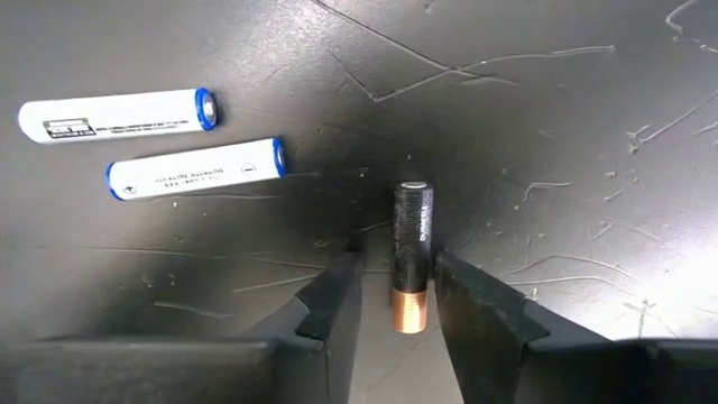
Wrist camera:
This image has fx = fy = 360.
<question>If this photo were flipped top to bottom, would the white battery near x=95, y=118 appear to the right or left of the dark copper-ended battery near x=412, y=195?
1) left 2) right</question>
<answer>1)</answer>
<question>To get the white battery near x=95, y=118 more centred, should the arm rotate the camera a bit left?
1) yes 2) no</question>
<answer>1)</answer>
